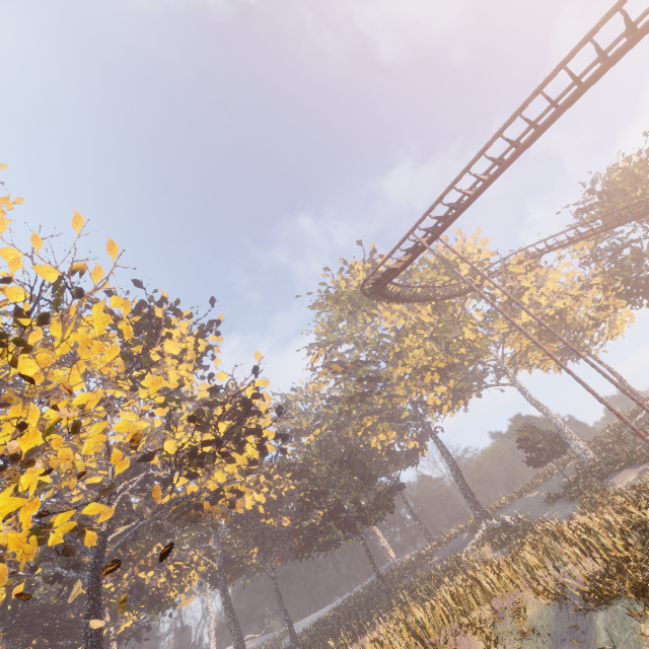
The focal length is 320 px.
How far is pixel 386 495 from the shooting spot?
40156mm

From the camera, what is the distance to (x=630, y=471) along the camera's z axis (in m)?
24.6

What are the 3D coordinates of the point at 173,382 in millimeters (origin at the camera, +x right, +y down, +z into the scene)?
(-9027, 3495, 19453)

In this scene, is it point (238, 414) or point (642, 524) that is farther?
point (238, 414)

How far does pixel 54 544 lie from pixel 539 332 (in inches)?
1860

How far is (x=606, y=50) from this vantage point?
12695 millimetres

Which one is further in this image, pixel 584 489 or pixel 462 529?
pixel 462 529

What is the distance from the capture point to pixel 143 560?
3597 centimetres

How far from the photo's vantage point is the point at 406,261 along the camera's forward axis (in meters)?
20.7

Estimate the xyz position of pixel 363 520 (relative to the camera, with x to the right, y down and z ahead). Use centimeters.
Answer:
(419, 2105, 3481)

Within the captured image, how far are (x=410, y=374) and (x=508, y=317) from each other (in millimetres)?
24980

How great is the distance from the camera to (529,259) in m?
34.4

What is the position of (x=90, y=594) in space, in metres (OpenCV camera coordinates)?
(-12.77, 14.77, 17.73)

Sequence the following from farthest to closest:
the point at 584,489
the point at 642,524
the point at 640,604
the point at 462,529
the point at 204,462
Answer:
the point at 462,529 → the point at 584,489 → the point at 204,462 → the point at 642,524 → the point at 640,604

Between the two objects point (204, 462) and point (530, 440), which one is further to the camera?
point (530, 440)

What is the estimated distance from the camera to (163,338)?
88.1ft

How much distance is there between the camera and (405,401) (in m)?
42.7

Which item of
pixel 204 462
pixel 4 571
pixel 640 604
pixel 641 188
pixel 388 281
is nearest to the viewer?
pixel 4 571

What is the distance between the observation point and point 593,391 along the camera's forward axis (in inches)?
456

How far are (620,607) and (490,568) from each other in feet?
35.5

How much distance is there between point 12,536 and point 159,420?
14234mm

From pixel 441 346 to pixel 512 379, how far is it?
387 inches

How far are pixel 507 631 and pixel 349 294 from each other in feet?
133
